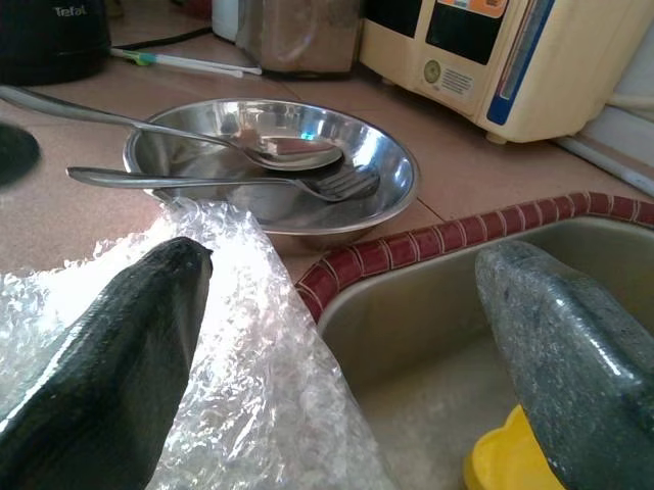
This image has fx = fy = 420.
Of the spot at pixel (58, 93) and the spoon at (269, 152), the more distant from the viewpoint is the spot at pixel (58, 93).
